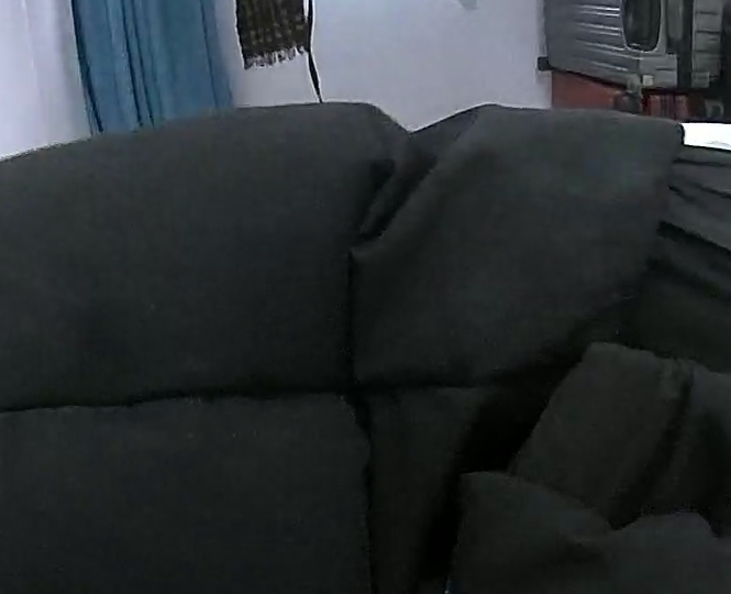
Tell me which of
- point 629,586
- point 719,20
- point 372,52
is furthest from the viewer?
point 372,52

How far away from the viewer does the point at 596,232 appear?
0.275ft

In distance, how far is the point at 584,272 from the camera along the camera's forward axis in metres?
0.083

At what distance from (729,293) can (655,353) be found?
1.3 cm

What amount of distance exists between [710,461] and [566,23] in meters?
1.978

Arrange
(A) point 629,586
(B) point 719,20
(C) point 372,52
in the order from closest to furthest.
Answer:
(A) point 629,586 → (B) point 719,20 → (C) point 372,52

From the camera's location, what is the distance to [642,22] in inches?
57.31

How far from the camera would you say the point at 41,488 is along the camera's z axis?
2.80 inches

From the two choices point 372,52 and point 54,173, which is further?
point 372,52

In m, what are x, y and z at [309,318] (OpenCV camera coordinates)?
(-0.007, 0.003, 0.085)

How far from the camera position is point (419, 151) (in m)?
0.093

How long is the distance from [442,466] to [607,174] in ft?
0.146

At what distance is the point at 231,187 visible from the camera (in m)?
0.084

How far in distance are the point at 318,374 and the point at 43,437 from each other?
3.6 centimetres

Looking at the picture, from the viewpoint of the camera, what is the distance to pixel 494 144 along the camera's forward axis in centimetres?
8.9

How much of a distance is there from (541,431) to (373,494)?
0.023m

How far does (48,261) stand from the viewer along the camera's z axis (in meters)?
0.079

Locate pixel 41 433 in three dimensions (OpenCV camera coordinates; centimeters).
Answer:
(-4.0, 1.5, 7.4)

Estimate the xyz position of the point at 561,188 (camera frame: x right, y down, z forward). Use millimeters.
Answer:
(25, -15, 86)

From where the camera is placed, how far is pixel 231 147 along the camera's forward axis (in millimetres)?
85

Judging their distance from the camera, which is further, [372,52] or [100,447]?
[372,52]

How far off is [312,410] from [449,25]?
2082 millimetres

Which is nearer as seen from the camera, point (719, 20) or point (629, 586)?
point (629, 586)
